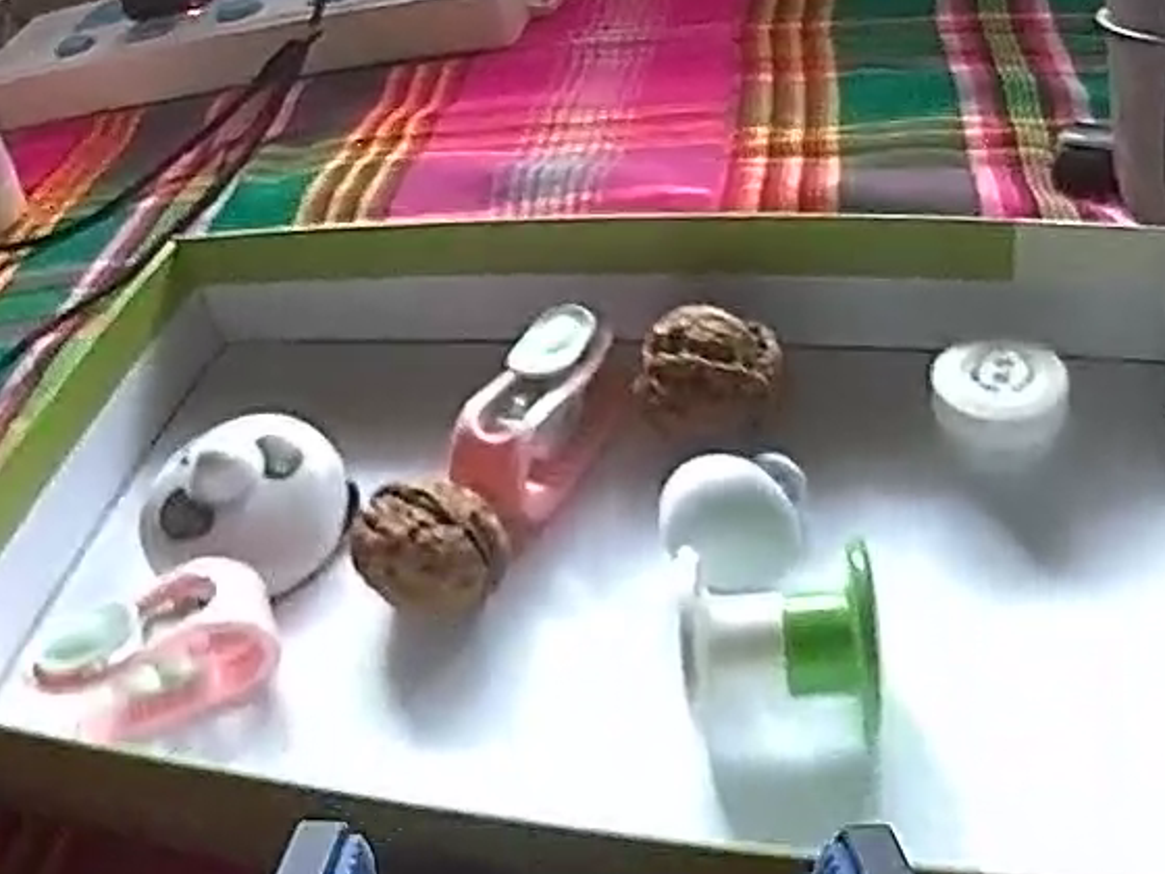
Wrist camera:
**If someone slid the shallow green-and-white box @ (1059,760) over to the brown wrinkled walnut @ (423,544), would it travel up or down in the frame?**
up

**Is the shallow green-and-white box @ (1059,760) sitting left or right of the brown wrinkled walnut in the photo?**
right

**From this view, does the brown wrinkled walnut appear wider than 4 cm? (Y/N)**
N

